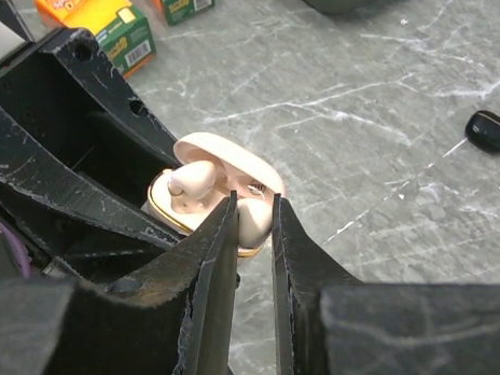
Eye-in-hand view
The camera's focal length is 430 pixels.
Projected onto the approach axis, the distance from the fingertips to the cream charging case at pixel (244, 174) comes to 2.4 cm.
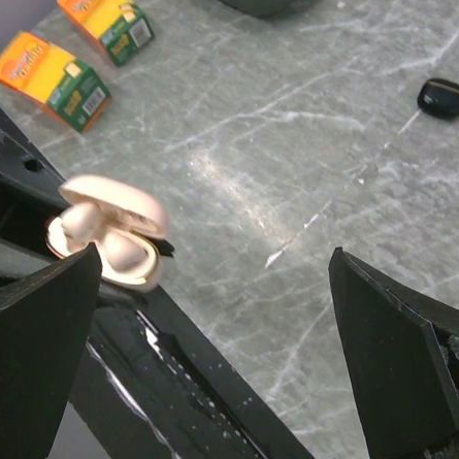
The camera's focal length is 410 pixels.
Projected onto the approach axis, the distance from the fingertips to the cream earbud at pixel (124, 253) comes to 1.7 cm.
